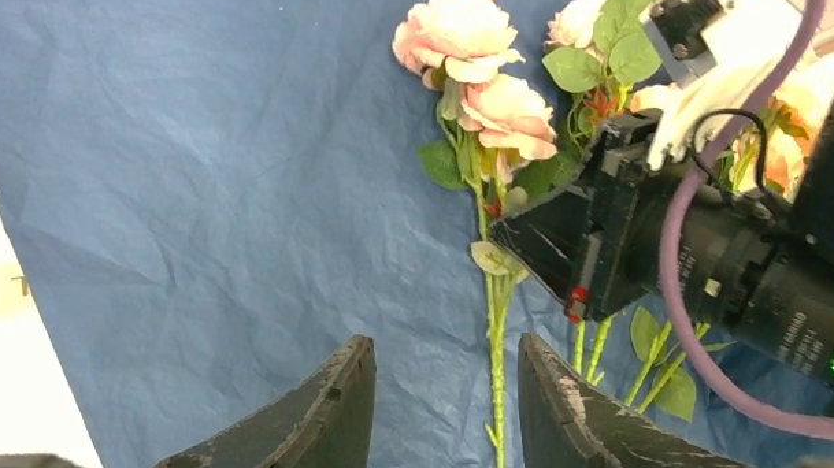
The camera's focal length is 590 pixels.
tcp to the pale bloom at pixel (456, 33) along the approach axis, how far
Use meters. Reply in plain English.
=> The pale bloom at pixel (456, 33) is 0.241m ahead.
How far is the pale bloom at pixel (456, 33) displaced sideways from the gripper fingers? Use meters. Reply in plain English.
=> Approximately 0.007m right.
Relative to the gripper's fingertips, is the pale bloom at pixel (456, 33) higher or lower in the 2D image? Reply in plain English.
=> The pale bloom at pixel (456, 33) is higher in the 2D image.
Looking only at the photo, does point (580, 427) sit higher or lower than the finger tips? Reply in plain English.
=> Point (580, 427) is lower in the photo.
